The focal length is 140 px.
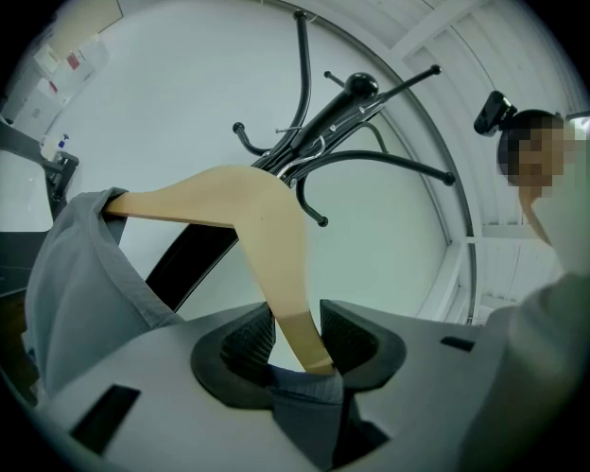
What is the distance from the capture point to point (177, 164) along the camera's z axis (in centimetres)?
34.0

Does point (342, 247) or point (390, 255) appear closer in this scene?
point (342, 247)

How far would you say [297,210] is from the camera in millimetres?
92

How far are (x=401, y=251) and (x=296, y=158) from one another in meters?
1.03

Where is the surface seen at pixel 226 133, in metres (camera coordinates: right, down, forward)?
(-0.219, -0.326, 0.373)

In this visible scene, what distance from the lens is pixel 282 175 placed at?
16.0 cm

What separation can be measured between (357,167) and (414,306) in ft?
4.11

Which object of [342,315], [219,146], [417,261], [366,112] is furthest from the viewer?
[417,261]

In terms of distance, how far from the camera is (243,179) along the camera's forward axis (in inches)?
3.57

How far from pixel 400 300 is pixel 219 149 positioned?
137.0cm

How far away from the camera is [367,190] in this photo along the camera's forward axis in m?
0.74

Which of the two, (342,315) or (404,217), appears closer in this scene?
(342,315)

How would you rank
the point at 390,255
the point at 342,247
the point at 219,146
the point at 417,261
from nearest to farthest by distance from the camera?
the point at 219,146, the point at 342,247, the point at 390,255, the point at 417,261

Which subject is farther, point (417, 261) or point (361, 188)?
point (417, 261)

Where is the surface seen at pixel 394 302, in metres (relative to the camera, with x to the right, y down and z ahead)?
(0.722, 0.483, 0.855)

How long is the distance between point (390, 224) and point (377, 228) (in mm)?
122

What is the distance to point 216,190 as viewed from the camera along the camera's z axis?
8.8cm

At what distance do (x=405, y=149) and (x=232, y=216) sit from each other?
139.7cm

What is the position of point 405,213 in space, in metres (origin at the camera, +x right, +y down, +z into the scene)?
(0.781, -0.161, 0.857)

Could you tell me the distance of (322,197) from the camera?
0.66m

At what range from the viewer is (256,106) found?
0.39 meters

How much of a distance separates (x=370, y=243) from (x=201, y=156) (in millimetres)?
863

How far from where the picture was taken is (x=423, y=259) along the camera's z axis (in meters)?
0.96
